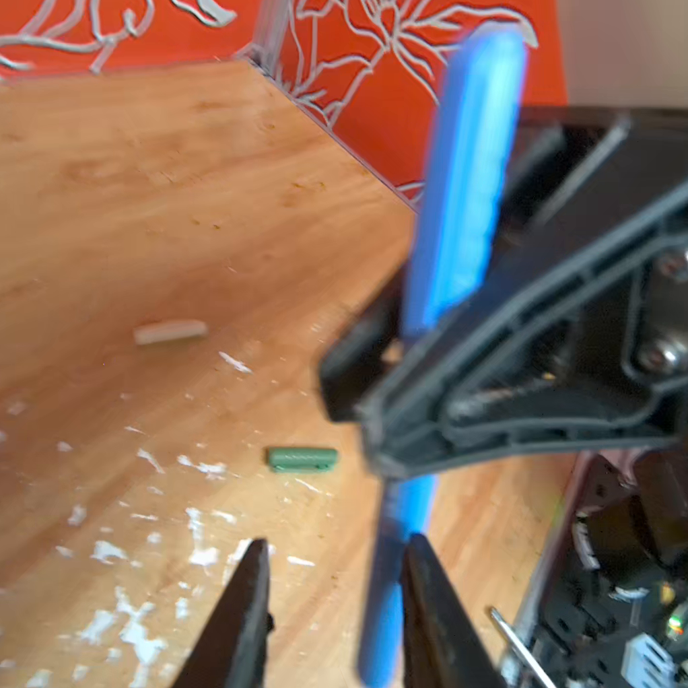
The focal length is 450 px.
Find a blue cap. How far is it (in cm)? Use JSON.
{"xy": [468, 180], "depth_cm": 7.4}
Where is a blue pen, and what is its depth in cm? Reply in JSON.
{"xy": [382, 605], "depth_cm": 10.6}
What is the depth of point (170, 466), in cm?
32.9
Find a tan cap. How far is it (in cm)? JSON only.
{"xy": [170, 332], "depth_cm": 38.5}
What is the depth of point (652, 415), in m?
0.10
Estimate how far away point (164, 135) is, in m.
0.56
